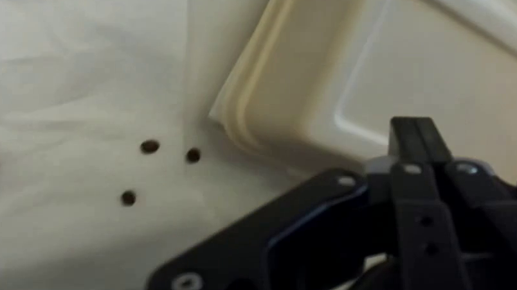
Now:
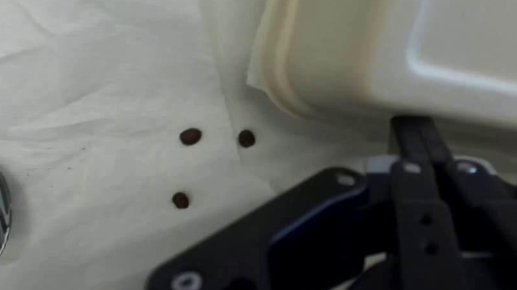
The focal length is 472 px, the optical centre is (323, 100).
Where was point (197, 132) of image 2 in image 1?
[156, 144]
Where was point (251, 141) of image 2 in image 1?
[196, 158]
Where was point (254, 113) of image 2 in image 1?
[204, 138]
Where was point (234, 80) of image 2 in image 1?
[195, 111]
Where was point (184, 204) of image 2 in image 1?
[131, 201]
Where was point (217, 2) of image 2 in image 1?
[197, 50]
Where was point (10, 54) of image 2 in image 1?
[27, 58]
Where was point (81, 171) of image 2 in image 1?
[53, 160]
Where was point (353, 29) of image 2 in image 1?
[299, 90]
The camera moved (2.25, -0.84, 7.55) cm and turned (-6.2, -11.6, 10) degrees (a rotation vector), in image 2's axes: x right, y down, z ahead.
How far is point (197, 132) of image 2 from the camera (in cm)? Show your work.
In image 1: (156, 144)
Lens distortion: small
Corrected for the turn = (156, 144) rotated by (6.2, 11.6, -10) degrees = (263, 111)
Parallax in x = 263 − 197 = 66 px
Pixels from centre = 263 − 323 = -60 px
Depth = (focal length × move right − pixels from centre × move ahead) / parallax = (472 × 2.25 − (-60) × 7.55) / 66 = (1062 − (-453)) / 66 = 1515 / 66 = 23.0 cm
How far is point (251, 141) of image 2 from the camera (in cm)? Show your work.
In image 1: (196, 158)
Lens distortion: small
Corrected for the turn = (196, 158) rotated by (6.2, 11.6, -10) degrees = (302, 118)
Parallax in x = 302 − 251 = 51 px
Pixels from centre = 302 − 323 = -21 px
Depth = (focal length × move right − pixels from centre × move ahead) / parallax = (472 × 2.25 − (-21) × 7.55) / 51 = (1062 − (-158.55)) / 51 = 1220.55 / 51 = 23.9 cm
